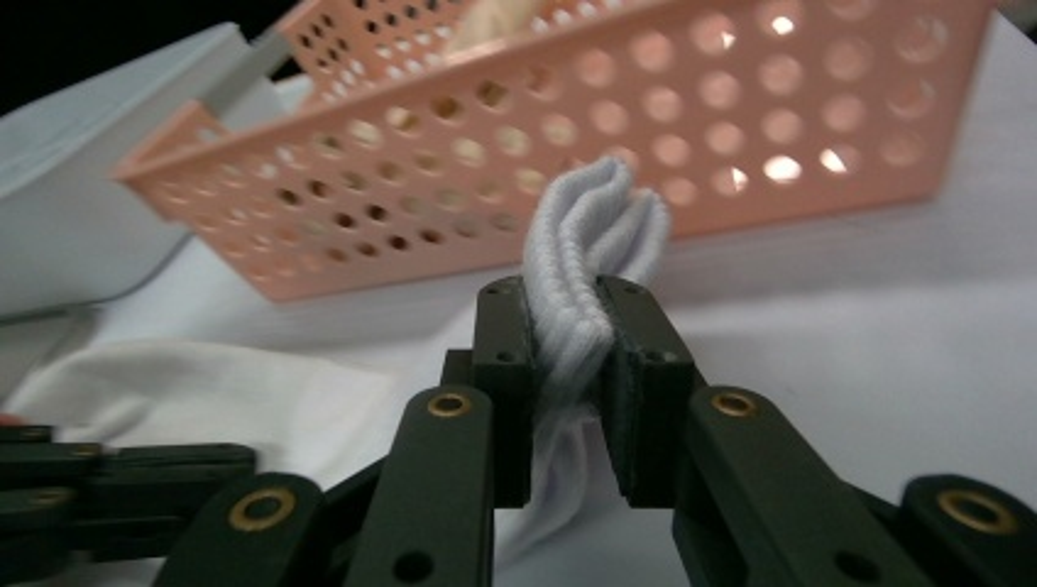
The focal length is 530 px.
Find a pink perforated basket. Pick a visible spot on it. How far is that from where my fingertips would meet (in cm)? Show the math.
Where the fingertips would meet: at (558, 334), depth: about 11.2 cm
Pink perforated basket: at (776, 103), depth: about 14.2 cm
Ahead = object depth - fingertip depth = 14.2 - 11.2 = 3.0 cm
Right of the fingertips: about 6.1 cm
Down from the fingertips: about -6.0 cm
Distance = sqrt(ahead^2 + right^2 + down^2) = sqrt(3.0^2 + 6.1^2 + (-6.0)^2) = 9.1 cm
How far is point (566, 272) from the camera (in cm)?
10.7
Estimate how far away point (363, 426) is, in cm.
17.8
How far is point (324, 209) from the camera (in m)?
0.20
